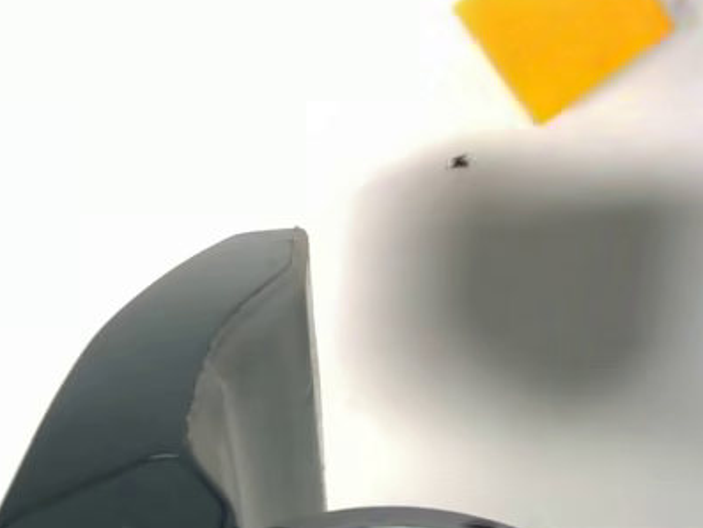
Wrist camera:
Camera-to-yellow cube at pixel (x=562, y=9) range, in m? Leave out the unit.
0.185
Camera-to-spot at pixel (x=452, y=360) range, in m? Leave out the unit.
0.270
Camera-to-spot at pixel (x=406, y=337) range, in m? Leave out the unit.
0.269
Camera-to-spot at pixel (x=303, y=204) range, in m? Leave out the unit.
0.254
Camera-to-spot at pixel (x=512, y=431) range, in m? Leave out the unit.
0.278
